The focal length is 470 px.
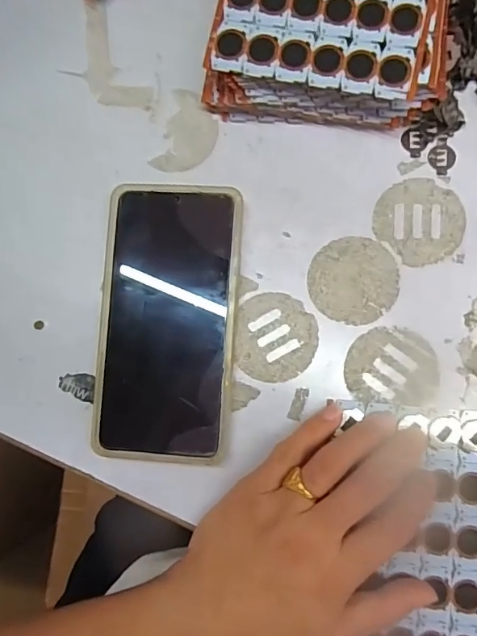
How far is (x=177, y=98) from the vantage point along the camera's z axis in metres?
0.32

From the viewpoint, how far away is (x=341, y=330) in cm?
28.5

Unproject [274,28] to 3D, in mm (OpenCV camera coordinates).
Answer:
(21, -158, 275)

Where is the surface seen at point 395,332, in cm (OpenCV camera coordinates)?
(9.5, 1.0, 28.2)

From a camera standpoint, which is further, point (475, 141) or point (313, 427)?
point (475, 141)

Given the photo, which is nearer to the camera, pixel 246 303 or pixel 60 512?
pixel 246 303

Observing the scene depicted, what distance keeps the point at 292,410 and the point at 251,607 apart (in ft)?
0.36

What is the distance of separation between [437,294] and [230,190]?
5.53 inches

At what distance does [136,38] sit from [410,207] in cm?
21.0

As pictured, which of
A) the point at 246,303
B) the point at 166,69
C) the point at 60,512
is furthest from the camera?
the point at 60,512

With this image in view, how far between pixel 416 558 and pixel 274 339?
0.15 meters

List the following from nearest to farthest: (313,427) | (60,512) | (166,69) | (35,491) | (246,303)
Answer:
(313,427) → (246,303) → (166,69) → (60,512) → (35,491)

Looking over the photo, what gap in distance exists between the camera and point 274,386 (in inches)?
11.18

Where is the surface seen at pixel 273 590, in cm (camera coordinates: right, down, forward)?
(1.8, 13.8, 22.4)

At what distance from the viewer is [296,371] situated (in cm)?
28.5

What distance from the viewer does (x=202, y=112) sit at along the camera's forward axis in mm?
315

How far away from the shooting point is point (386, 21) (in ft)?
0.89

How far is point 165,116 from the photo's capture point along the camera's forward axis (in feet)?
1.04

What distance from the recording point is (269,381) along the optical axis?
11.21 inches

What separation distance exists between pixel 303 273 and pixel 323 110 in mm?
97

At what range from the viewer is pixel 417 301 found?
283 mm

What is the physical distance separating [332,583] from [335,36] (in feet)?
0.95

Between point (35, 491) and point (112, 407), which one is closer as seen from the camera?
point (112, 407)
